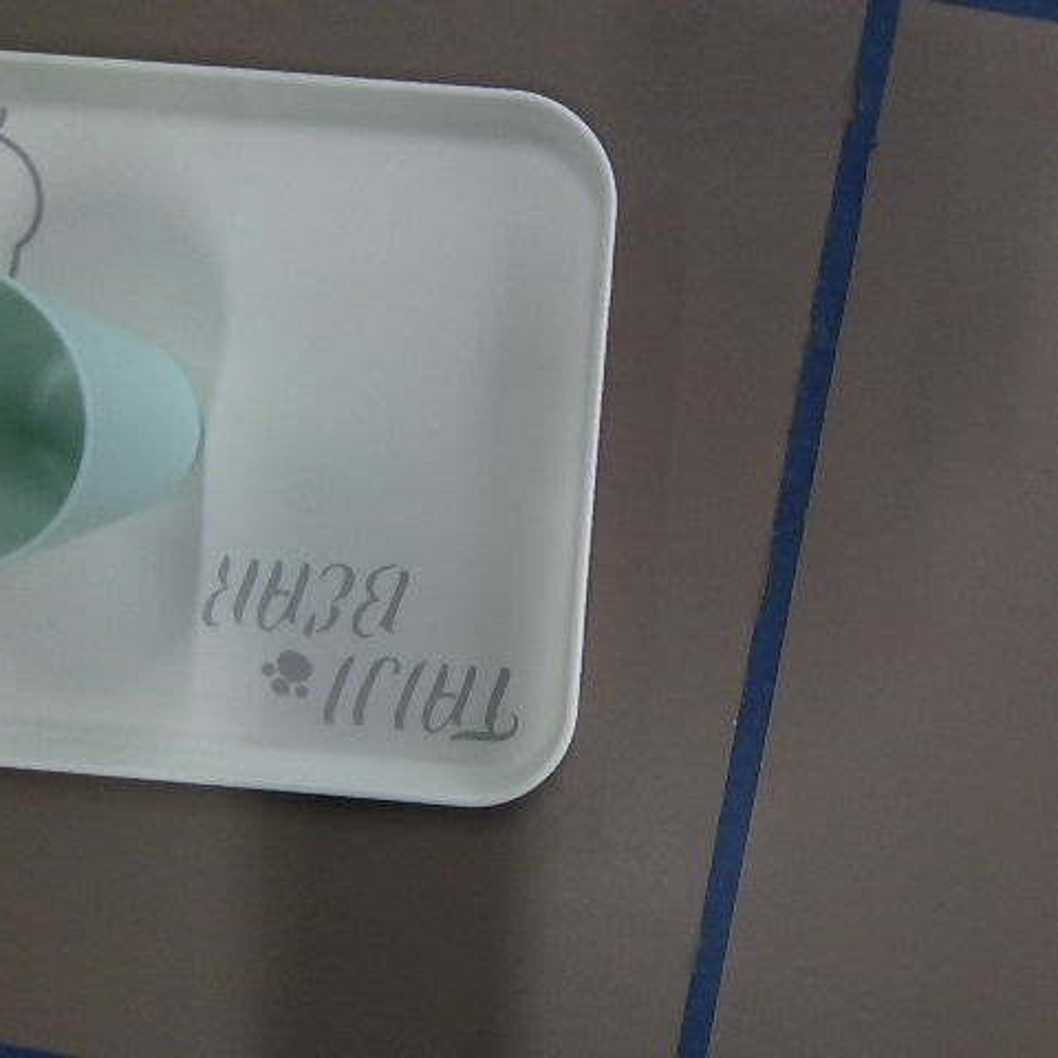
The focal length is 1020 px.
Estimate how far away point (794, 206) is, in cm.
32.3
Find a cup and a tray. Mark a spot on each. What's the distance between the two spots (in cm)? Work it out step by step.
Cup: pixel (34, 430), depth ≈ 32.3 cm
Tray: pixel (386, 331), depth ≈ 32.5 cm
Offset in the image plane ≈ 11.6 cm
Depth offset = 32.5 − 32.3 = 0.2 cm
Total distance = √(offset in the image plane² + depth offset²) = √(11.6² + 0.2²) = 11.6 cm
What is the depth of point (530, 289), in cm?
32.3
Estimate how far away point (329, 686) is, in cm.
33.4
